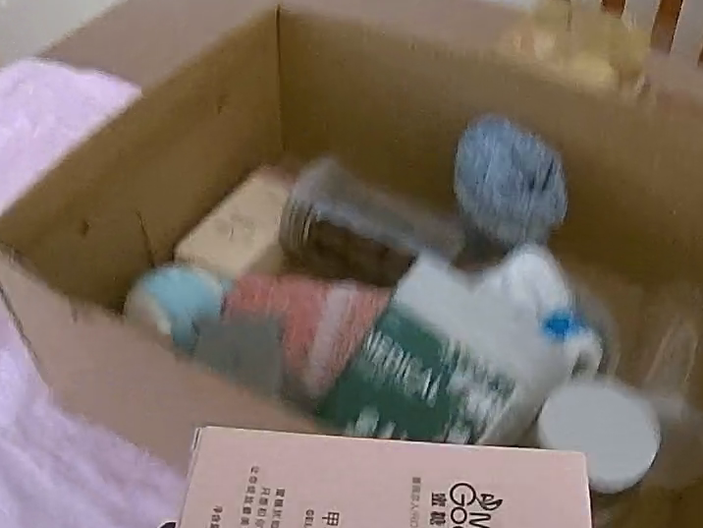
Operator: I'm wondering whether the blue knitted roll is less wide than 0.093 meters.
Robot: yes
Operator: Distance between the cardboard box located at 673,205 and the blue knitted roll located at 509,183 please
(in meters) Reply in plain English.
Robot: Roughly 0.077 meters in a straight line.
Operator: Estimate how far from the lens the blue knitted roll is. (in meters) Reply in plain English.
Robot: Looks like 0.297 meters.
